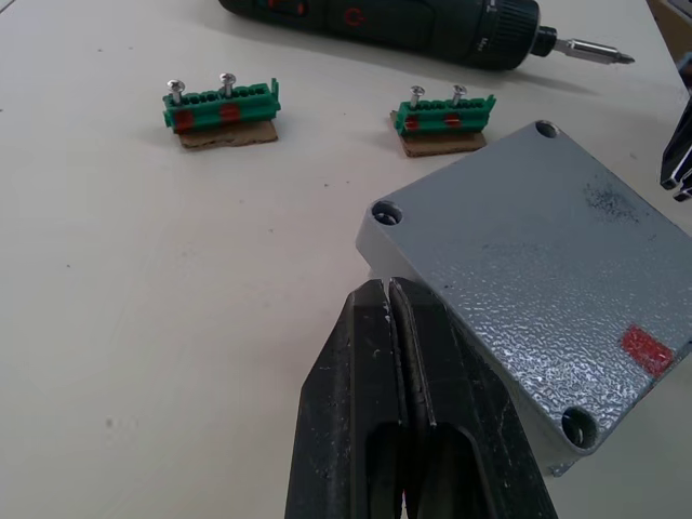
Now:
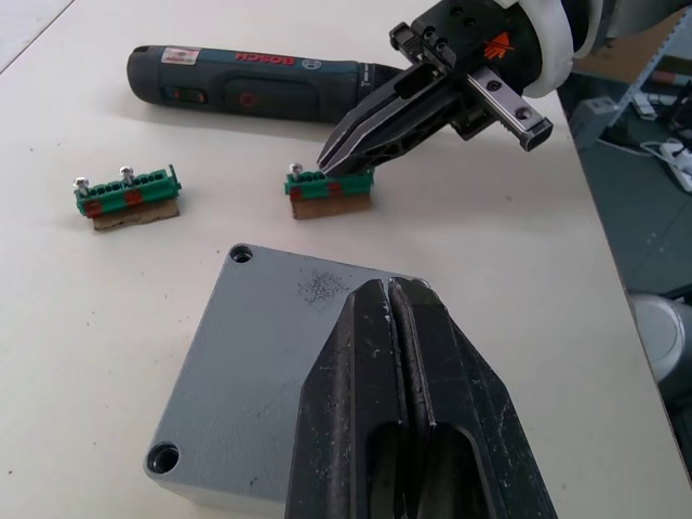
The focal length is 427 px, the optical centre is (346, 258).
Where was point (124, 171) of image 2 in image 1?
[225, 77]
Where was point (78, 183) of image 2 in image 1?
[172, 85]
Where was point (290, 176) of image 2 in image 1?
[405, 104]
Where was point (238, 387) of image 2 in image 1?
hidden
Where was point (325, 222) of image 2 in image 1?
[440, 163]
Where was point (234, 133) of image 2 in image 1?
[330, 57]
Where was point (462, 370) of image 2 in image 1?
on the gripper
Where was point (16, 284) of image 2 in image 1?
[98, 200]
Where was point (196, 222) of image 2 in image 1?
[296, 149]
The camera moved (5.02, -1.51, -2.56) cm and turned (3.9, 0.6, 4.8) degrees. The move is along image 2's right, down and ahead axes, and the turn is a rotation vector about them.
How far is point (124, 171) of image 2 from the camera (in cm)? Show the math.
Same point in image 1: (225, 77)
Lens distortion: small
Corrected for the turn = (225, 77) rotated by (-3.9, -0.6, -4.8) degrees = (210, 120)
Disparity in x = 210 - 124 = 86 px
Pixels from centre = 210 - 346 = -136 px
Depth = (focal length × move right - pixels from centre × move ahead) / disparity = (427 × 5.02 - (-136) × (-2.56)) / 86 = (2143.54 - 348.16) / 86 = 1795.38 / 86 = 20.9 cm
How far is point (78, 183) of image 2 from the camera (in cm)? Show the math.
Same point in image 1: (172, 85)
Lens distortion: small
Corrected for the turn = (172, 85) rotated by (-3.9, -0.6, -4.8) degrees = (159, 132)
Disparity in x = 159 - 78 = 81 px
Pixels from centre = 159 - 346 = -187 px
Depth = (focal length × move right - pixels from centre × move ahead) / disparity = (427 × 5.02 - (-187) × (-2.56)) / 81 = (2143.54 - 478.72) / 81 = 1664.82 / 81 = 20.6 cm
